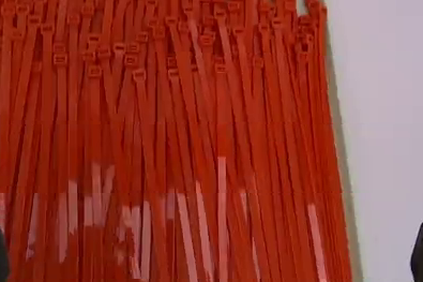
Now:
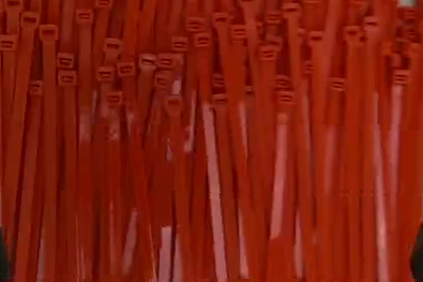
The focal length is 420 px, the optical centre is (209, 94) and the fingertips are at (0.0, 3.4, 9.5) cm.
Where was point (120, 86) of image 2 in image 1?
[99, 64]
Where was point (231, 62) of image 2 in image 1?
[180, 47]
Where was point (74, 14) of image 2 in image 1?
[66, 18]
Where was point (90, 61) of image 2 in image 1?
[77, 51]
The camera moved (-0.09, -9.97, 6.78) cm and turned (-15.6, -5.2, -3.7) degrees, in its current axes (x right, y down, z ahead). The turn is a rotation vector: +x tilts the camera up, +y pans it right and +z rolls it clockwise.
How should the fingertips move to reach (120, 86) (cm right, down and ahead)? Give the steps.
Match in image 1: (99, 64)
Lens distortion: small
Corrected for the turn = (99, 64) rotated by (15.6, 5.2, 3.7) degrees = (140, -61)
Shift in y = -61 - 86 = -147 px
Pixels from centre = -61 - 94 = -155 px
Depth = (focal length * move down - pixels from centre * move ahead) / shift = (420 * (-9.97) - (-155) * 6.78) / (-147) = (-4187.4 - (-1050.9)) / (-147) = -3136.5 / (-147) = 21.3 cm
Right of the camera = (x - centre x) * depth / focal length = (120 - 209) * 21.3 / 420 = -4.5 cm
Down from the camera = (y - centre y) * depth / focal length = (86 - 94) * 21.3 / 420 = -0.4 cm
From the fingertips = (right, down, depth) - fingertips = (-4.5, -0.4, 21.3) - (0.0, 3.4, 9.5) = (-4.5, -3.8, 11.8) cm
If I closed now, would that point be between the fingertips? no
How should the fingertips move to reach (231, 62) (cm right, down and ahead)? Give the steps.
Match in image 1: (180, 47)
Lens distortion: small
Corrected for the turn = (180, 47) rotated by (15.6, 5.2, 3.7) degrees = (225, -76)
Shift in y = -76 - 62 = -138 px
Pixels from centre = -76 - 94 = -170 px
Depth = (focal length * move down - pixels from centre * move ahead) / shift = (420 * (-9.97) - (-170) * 6.78) / (-138) = (-4187.4 - (-1152.6)) / (-138) = -3034.8 / (-138) = 22.0 cm
Right of the camera = (x - centre x) * depth / focal length = (231 - 209) * 22.0 / 420 = 1.2 cm
Down from the camera = (y - centre y) * depth / focal length = (62 - 94) * 22.0 / 420 = -1.7 cm
From the fingertips = (right, down, depth) - fingertips = (1.2, -1.7, 22.0) - (0.0, 3.4, 9.5) = (1.2, -5.1, 12.5) cm
If I closed now, would that point be between the fingertips? no
